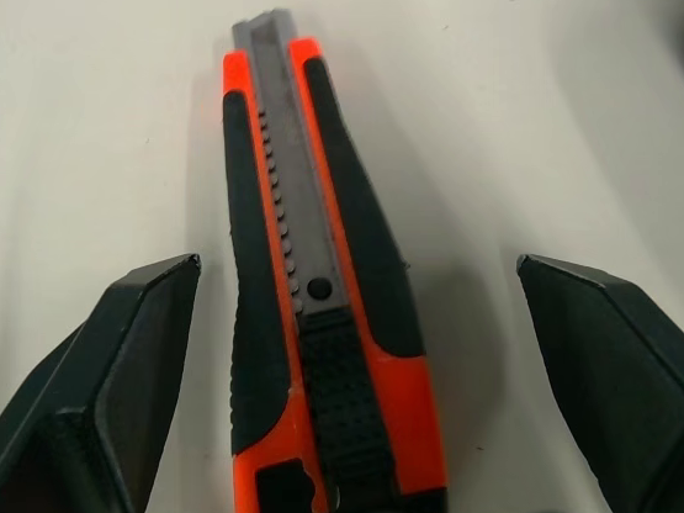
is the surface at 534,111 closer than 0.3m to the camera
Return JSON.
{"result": true}
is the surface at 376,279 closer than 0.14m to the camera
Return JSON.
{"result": true}
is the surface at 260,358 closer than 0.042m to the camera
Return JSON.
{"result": false}
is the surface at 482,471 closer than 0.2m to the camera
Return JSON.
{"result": true}
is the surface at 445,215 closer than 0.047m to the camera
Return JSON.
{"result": false}
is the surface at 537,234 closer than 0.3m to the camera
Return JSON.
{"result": true}
